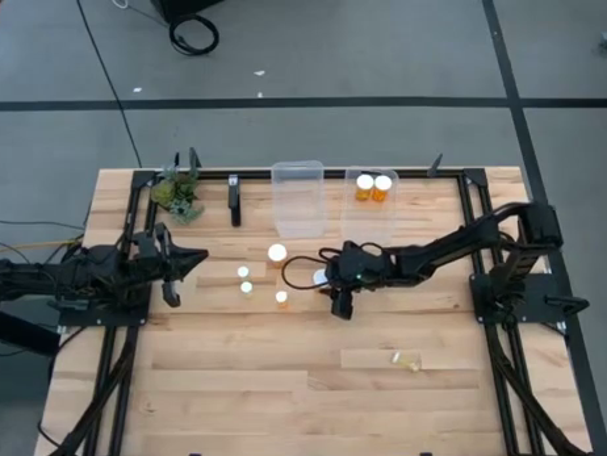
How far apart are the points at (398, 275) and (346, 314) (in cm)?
16.4
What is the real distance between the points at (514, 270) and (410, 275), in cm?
20.2
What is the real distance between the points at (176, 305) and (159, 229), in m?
0.165
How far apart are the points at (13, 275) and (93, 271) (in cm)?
23.4
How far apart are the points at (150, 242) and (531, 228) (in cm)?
68.1
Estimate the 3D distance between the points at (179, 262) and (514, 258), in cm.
65.9
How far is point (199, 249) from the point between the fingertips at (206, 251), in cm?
1.7
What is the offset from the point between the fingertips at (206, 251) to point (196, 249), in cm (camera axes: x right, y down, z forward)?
-2.1, -0.6, -0.5
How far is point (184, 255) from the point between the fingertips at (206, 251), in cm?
4.9
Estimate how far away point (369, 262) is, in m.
0.827
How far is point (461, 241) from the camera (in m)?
0.741
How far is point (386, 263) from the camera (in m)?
0.855
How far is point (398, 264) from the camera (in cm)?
84.8
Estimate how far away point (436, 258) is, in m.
0.782
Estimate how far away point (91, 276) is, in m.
0.810
